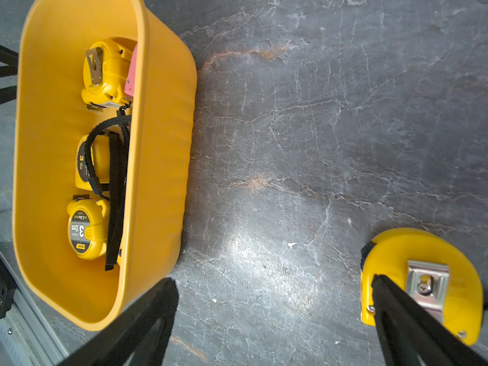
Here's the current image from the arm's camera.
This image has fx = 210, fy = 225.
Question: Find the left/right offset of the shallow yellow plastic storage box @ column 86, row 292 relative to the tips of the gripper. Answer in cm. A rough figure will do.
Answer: 17 centimetres to the left

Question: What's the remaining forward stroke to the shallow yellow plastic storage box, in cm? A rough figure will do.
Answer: 6 centimetres

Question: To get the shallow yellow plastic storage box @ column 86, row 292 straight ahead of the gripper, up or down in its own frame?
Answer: down

